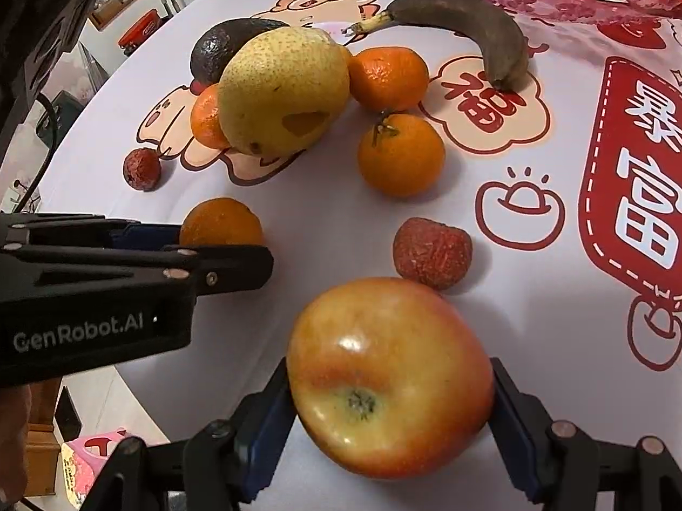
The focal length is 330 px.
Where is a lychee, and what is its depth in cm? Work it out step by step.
Location: (432, 253)
Opposite edges: (393, 241), (469, 267)
Size in pixels = √((469 - 393)² + (267 - 241)²) = 80 px
Actual size ≈ 3.1 cm
Depth = focal length · actual size / size in pixels = 330 · 3.1 / 80 = 12.8 cm
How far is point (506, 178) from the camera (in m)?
0.154
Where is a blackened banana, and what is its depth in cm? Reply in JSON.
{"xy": [490, 27], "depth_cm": 16.4}
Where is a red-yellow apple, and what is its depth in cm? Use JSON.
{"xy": [390, 377], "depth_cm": 7.8}
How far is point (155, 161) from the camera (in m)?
0.177
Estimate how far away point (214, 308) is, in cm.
15.3
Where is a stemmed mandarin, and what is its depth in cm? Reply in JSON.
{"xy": [400, 155], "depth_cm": 12.9}
